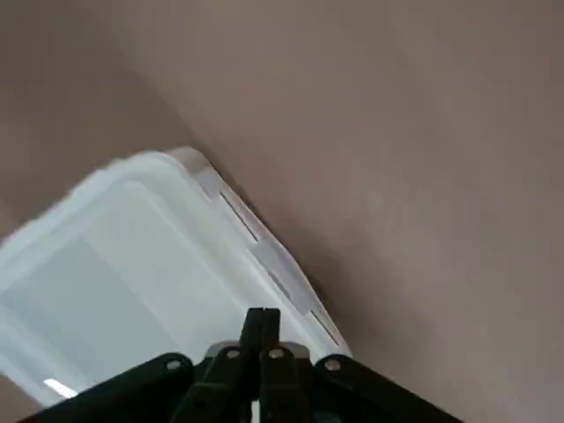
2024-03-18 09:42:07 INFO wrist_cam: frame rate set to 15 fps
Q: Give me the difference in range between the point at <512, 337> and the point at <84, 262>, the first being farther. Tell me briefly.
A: 85 millimeters behind.
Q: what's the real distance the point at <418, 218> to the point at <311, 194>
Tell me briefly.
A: roughly 105 millimeters
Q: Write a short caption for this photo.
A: Gripper above a white plastic container
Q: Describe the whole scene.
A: A pale, translucent plastic container with a white lid and rounded corners sits at the left on a plain brownish surface. The black fingers of a gripper reach in from the bottom edge, in front of the container. The rest of the surface in view is empty.
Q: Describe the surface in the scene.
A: A plain, brownish surface
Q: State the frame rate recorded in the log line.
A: The frame rate was set to 15 fps.
